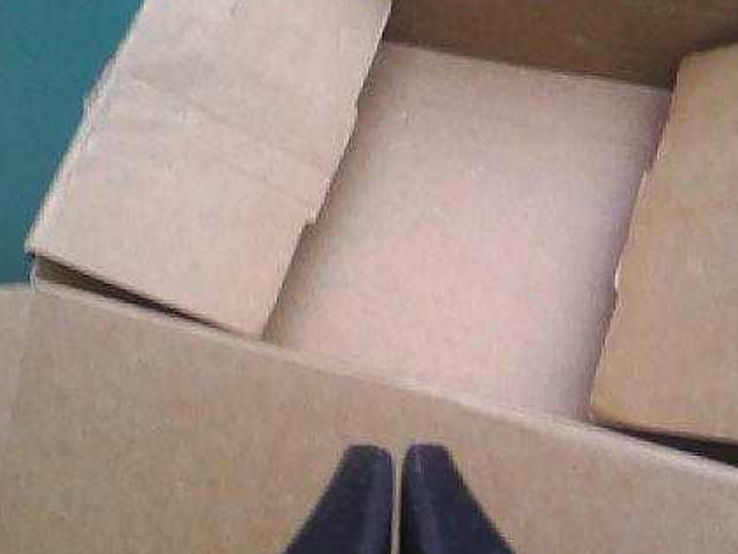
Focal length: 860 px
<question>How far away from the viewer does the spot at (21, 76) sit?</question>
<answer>485 mm.</answer>
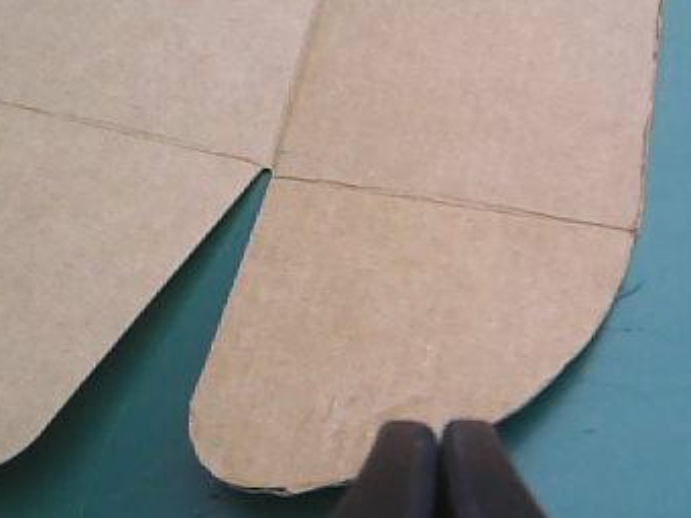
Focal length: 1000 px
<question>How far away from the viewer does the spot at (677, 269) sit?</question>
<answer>245 mm.</answer>
